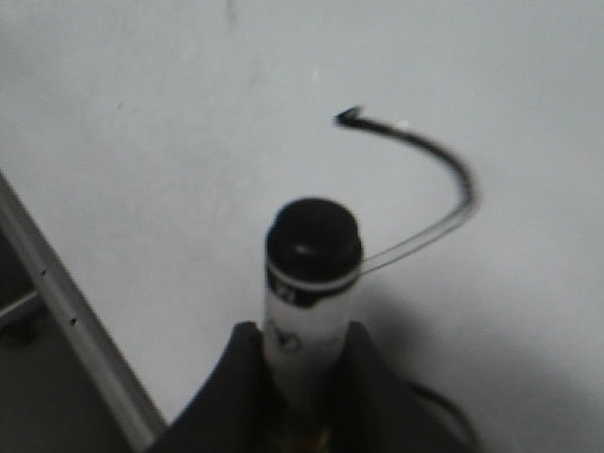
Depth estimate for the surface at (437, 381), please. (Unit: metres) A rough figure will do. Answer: 0.14
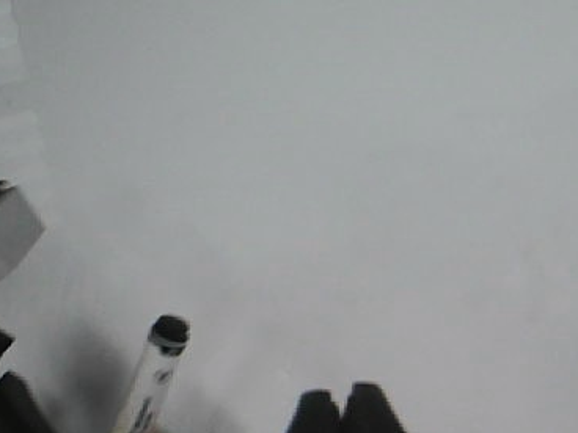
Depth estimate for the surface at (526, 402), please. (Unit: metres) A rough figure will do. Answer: 0.28
